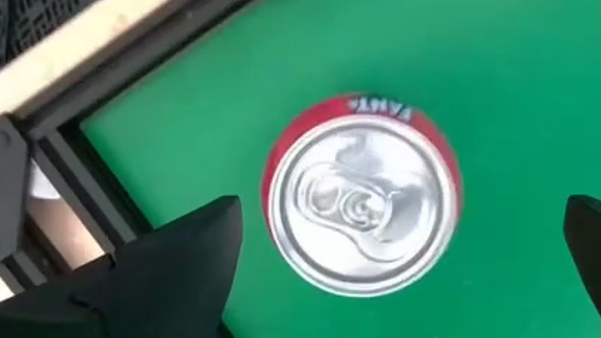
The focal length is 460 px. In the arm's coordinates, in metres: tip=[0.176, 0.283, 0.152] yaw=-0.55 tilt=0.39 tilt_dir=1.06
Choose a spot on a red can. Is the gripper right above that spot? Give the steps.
Red can: at (363, 196)
Where the gripper would land: (399, 207)
Offset right in the image ≈ -0.011 m
Offset up in the image ≈ 0.003 m
Image right, in the arm's axes = (cos(yaw), sin(yaw)) = (cos(-0.55), sin(-0.55)) = (0.853, -0.523)
Image up, in the arm's axes = (-sin(yaw), cos(yaw)) = (0.523, 0.853)
Move = offset right * image right + offset up * image up = -0.011 * (0.853, -0.523) + 0.003 * (0.523, 0.853) = (-0.008, 0.008) m
Goal = tip + move = (0.176, 0.283) + (-0.008, 0.008) = (0.168, 0.291) m
Distance to move = sqrt((-0.008)^2 + 0.008^2) = 0.011 m
Lined up (within 0.02 m)? 0.011 < 0.02, so yes
